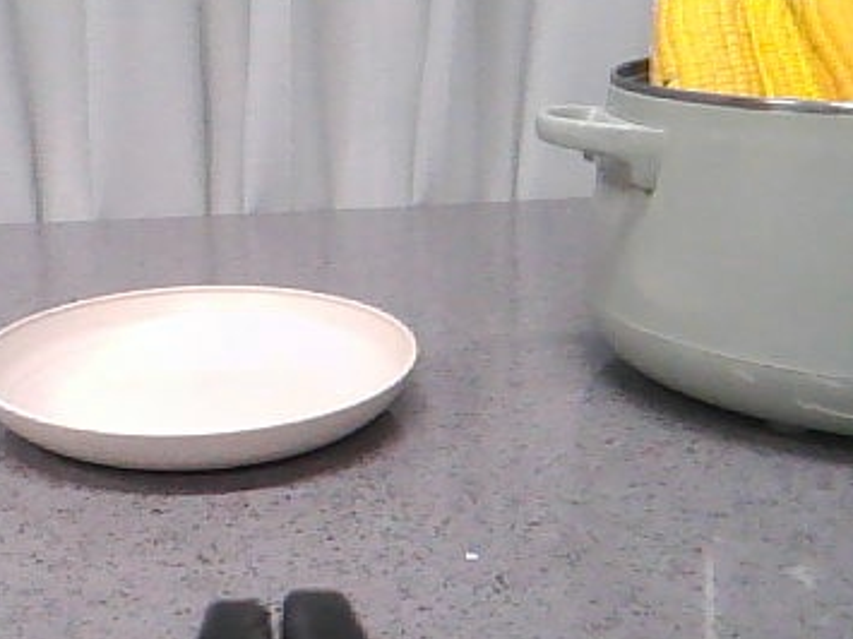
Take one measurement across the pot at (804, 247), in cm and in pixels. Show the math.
Physical size ≈ 12.5 cm
Edges: (785, 424), (820, 102)
Size in the image = √((820 − 785)² + (424 − 102)²) = 324 px
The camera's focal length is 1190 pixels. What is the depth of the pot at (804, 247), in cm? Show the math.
Depth = focal length × physical size / size in the image = 1190 × 12.5 / 324 = 45.9 cm
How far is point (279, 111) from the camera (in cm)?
90.6
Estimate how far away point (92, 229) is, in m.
0.90
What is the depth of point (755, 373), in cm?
46.8
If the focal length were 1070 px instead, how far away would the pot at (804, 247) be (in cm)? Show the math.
Depth = focal length × physical size / size in the image = 1070 × 12.5 / 324 = 41.3 cm
